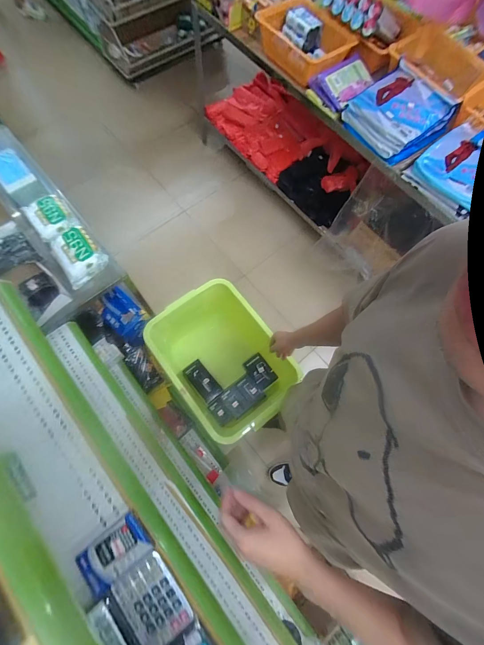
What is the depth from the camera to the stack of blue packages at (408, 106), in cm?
108.9
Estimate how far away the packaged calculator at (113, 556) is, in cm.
45.9
